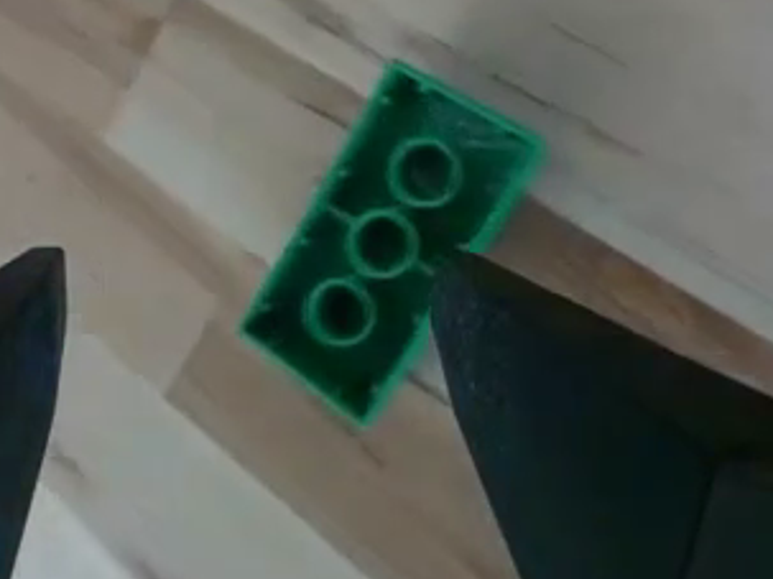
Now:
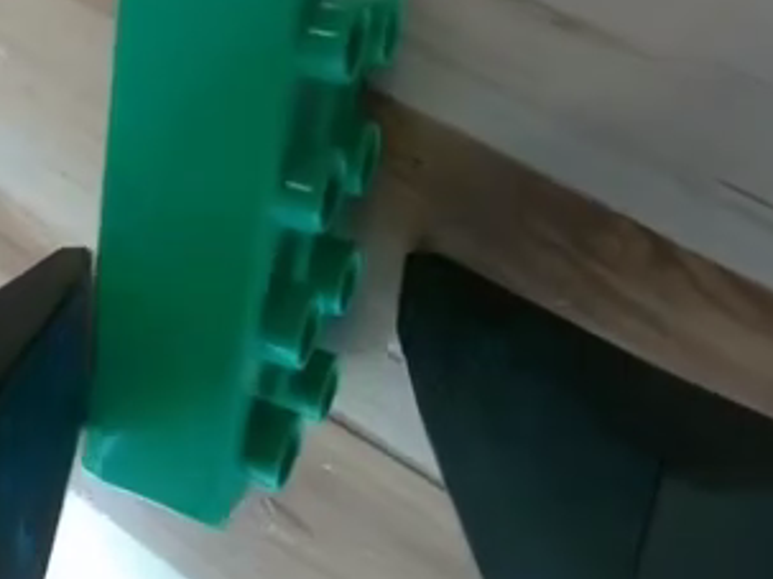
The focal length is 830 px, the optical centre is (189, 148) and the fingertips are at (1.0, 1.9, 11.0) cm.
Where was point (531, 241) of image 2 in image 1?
[562, 261]
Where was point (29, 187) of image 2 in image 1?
[219, 214]
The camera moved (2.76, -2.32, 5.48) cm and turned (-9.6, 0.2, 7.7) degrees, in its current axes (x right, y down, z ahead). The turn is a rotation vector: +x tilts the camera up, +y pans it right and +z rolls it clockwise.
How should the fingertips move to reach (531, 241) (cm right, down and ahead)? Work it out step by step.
Match in image 1: (562, 261)
Lens distortion: small
Without the rotation = (562, 261) rotated by (9.6, -0.2, -7.7) degrees = (560, 71)
Disparity in y = 71 − 241 = -170 px
Pixels from centre = 71 − 148 = -77 px
Depth = (focal length × move down − pixels from centre × move ahead) / disparity = (830 × (-2.32) − (-77) × 5.48) / (-170) = (-1925.6 − (-421.96)) / (-170) = -1503.64 / (-170) = 8.8 cm
Right of the camera = (x − centre x) × depth / focal length = (531 − 189) × 8.8 / 830 = 3.6 cm
Down from the camera = (y − centre y) × depth / focal length = (241 − 148) × 8.8 / 830 = 1.0 cm
From the fingertips = (right, down, depth) − fingertips = (3.6, 1.0, 8.8) − (1.0, 1.9, 11.0) = (2.6, -0.9, -2.2) cm
Would the fingertips close on that exact spot? maybe
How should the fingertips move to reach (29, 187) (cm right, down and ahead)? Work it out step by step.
Match in image 1: (219, 214)
Lens distortion: small
Without the rotation = (219, 214) rotated by (9.6, -0.2, -7.7) degrees = (215, 71)
Disparity in x = 215 − 29 = 186 px
Pixels from centre = 215 − 189 = 26 px
Depth = (focal length × move right − pixels from centre × move ahead) / disparity = (830 × 2.76 − 26 × 5.48) / 186 = (2290.8 − 142.48) / 186 = 2148.32 / 186 = 11.6 cm
Right of the camera = (x − centre x) × depth / focal length = (29 − 189) × 11.6 / 830 = -2.2 cm
Down from the camera = (y − centre y) × depth / focal length = (187 − 148) × 11.6 / 830 = 0.5 cm
From the fingertips = (right, down, depth) − fingertips = (-2.2, 0.5, 11.6) − (1.0, 1.9, 11.0) = (-3.2, -1.4, 0.6) cm
Would the fingertips close on that exact spot? maybe
